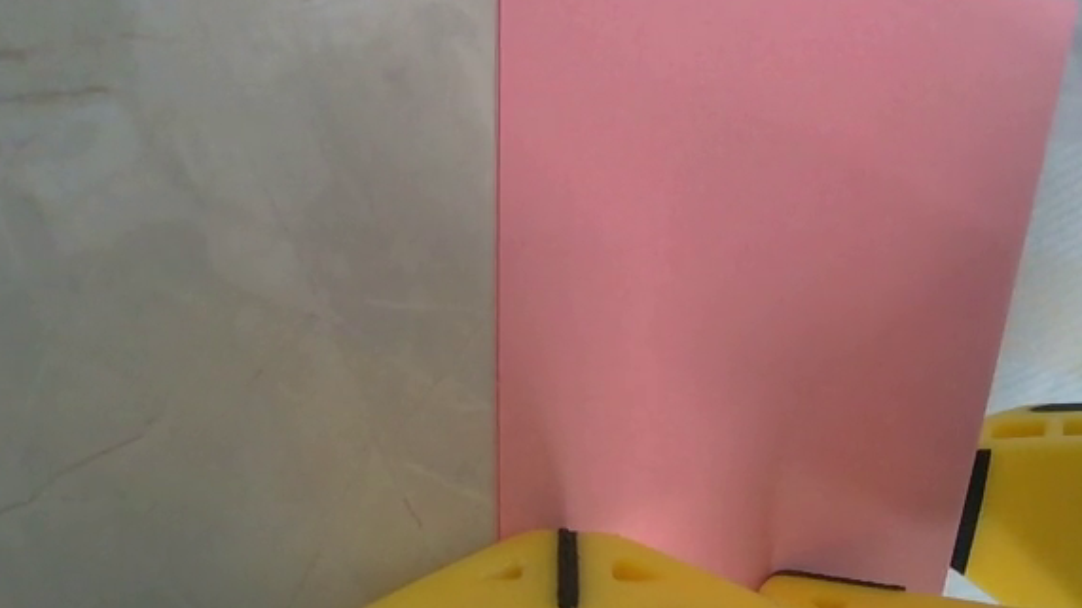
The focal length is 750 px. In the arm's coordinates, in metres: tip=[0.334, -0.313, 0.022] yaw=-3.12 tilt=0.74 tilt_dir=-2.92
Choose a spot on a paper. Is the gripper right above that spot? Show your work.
Paper: at (764, 252)
Going straight down, the gripper lands at: (553, 561)
Offset right in the image ~ 0.033 m
Offset up in the image ~ 0.035 m
Image right, in the arm's axes = (cos(yaw), sin(yaw)) = (cos(-3.12), sin(-3.12)) = (-1.000, -0.022)
Image up, in the arm's axes = (-sin(yaw), cos(yaw)) = (0.022, -1.000)
Move = offset right * image right + offset up * image up = 0.033 * (-1.000, -0.022) + 0.035 * (0.022, -1.000) = (-0.032, -0.036) m
New position = tip + move = (0.334, -0.313) + (-0.032, -0.036) = (0.302, -0.349) m
Distance to move = sqrt((-0.032)**2 + (-0.036)**2) = 0.048 m
Lined up (within 0.02 m)? 0.048 >= 0.02, so no
